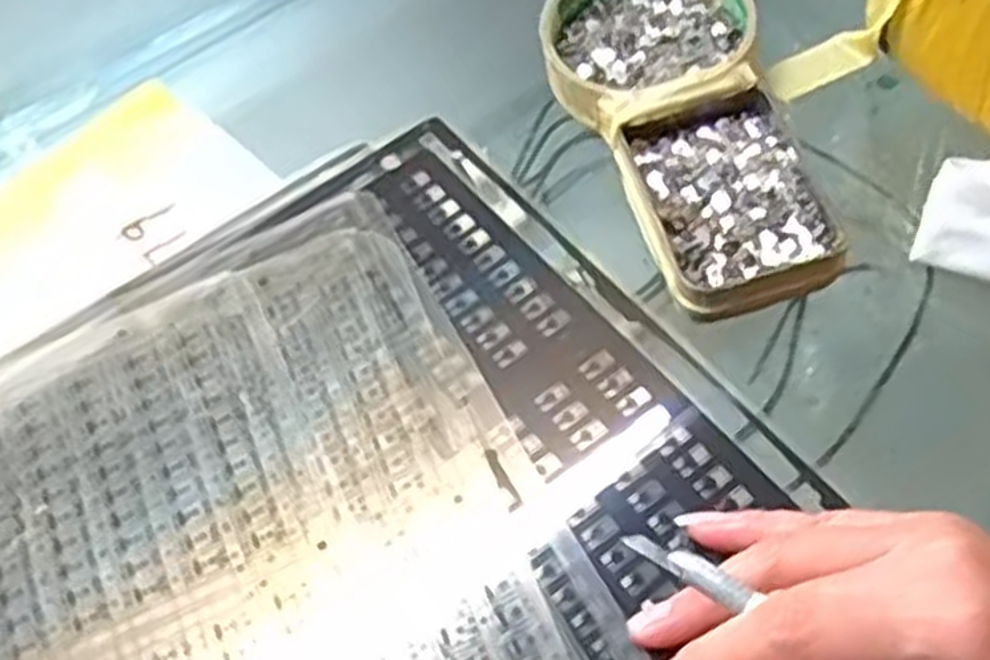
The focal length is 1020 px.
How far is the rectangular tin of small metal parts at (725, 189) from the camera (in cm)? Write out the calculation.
Edge pixels: (693, 98), (775, 303)
Actual size ≈ 7.9 cm
Apparent size = √((775 − 693)² + (303 − 98)²) = 221 px
Distance = focal length × actual size / apparent size = 1020 × 7.9 / 221 = 36.5 cm
